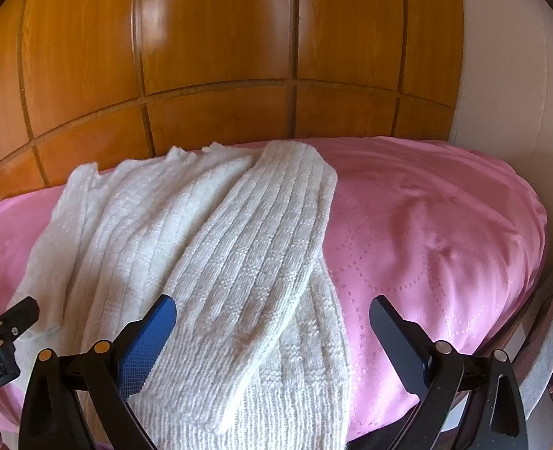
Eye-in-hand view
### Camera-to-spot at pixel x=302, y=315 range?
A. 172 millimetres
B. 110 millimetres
A.

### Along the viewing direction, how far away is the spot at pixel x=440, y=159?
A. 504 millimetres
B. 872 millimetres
A.

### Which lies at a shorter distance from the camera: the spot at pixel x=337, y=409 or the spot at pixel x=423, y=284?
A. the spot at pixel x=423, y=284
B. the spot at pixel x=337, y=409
B.

